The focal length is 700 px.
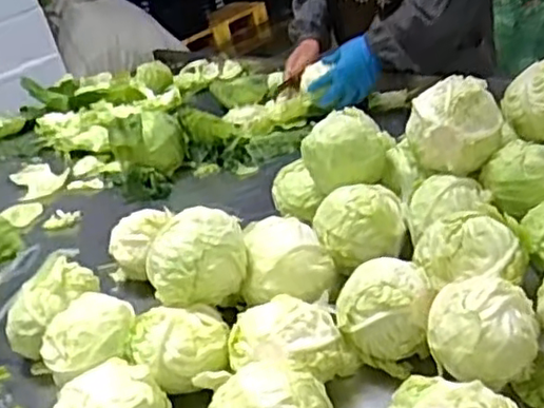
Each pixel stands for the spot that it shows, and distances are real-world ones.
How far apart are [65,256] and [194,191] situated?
1.419 feet

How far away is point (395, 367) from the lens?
2.620 ft

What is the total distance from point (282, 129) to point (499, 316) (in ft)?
2.68

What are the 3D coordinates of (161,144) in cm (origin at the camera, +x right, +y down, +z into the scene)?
(-21.4, -11.5, 137.7)

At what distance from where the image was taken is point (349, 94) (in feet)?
4.50

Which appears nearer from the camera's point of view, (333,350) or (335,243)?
(333,350)

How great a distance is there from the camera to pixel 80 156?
1.57m

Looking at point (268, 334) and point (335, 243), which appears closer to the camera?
point (268, 334)

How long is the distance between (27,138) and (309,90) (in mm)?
761

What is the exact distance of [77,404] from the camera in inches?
29.45

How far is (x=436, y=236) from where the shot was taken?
2.669 ft

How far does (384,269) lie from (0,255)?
0.77 m

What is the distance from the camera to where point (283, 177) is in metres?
1.10

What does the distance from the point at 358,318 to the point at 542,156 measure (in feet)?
1.06

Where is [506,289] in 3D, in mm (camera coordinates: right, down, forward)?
(245, 89, 726)

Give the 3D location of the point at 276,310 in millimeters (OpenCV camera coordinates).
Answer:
(5, 117, 771)

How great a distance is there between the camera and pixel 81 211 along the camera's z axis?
1370 millimetres

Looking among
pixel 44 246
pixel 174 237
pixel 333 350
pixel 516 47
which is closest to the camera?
pixel 333 350

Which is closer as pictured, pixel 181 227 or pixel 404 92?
pixel 181 227

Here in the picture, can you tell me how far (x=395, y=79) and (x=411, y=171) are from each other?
537 millimetres

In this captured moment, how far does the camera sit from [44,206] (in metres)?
1.40

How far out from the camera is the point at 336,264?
932mm

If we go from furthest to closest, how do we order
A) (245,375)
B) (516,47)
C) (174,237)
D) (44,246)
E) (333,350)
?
(516,47), (44,246), (174,237), (333,350), (245,375)
